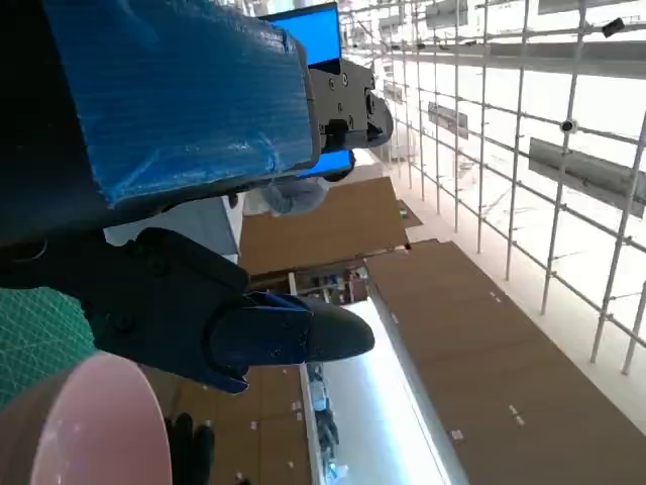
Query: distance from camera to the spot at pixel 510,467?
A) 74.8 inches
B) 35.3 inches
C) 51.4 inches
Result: A
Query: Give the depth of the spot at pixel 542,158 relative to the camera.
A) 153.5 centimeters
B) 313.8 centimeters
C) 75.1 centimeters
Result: B
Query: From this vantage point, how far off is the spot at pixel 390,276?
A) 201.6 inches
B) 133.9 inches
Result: B
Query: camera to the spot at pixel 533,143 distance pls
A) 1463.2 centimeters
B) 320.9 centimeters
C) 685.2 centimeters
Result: B
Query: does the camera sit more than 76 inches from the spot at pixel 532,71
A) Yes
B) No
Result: A
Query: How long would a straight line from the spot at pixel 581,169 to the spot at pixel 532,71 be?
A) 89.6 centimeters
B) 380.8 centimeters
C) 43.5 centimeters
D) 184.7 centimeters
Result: A
